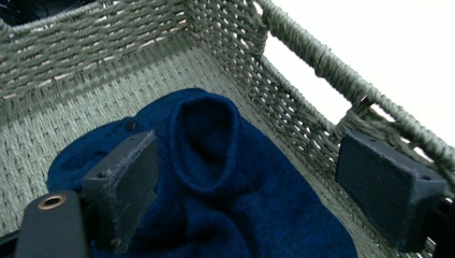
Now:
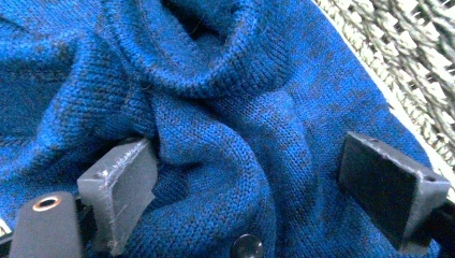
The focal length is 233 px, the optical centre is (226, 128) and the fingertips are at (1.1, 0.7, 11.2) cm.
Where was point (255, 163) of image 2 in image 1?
[237, 232]
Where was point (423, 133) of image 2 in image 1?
[353, 219]
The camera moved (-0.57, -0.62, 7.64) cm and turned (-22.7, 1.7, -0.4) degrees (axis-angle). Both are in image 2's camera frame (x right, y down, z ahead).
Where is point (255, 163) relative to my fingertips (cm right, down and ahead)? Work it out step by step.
In image 1: (237, 232)
Lens distortion: small
Corrected for the turn = (237, 232) rotated by (22.7, -1.7, 0.4) degrees = (229, 134)
Shift in y = 134 − 163 = -29 px
Pixels from centre = 134 − 128 = 6 px
Depth = (focal length × move down − pixels from centre × move ahead) ÷ shift = (233 × (-0.62) − 6 × 7.64) ÷ (-29) = (-144.46 − 45.84) ÷ (-29) = -190.3 ÷ (-29) = 6.6 cm
Right of the camera = (x − centre x) × depth ÷ focal length = (255 − 226) × 6.6 ÷ 233 = 0.8 cm
Down from the camera = (y − centre y) × depth ÷ focal length = (163 − 128) × 6.6 ÷ 233 = 1.0 cm
Offset = (right, down, depth) − fingertips = (0.8, 1.0, 6.6) − (1.1, 0.7, 11.2) = (-0.3, 0.3, -4.6) cm
Between the fingers? maybe
